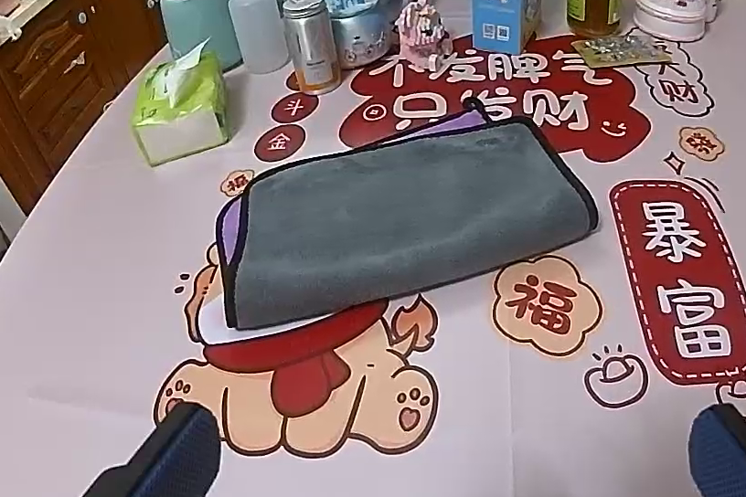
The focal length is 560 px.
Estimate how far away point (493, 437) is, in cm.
34.8
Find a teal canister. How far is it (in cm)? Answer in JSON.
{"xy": [198, 10], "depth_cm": 62.5}
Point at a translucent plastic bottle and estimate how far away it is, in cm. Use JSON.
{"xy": [261, 19], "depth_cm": 63.9}
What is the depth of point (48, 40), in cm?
126.2
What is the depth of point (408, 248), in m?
0.438
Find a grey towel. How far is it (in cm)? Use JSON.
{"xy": [402, 217], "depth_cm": 47.1}
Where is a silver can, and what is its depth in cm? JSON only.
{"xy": [311, 42], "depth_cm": 59.4}
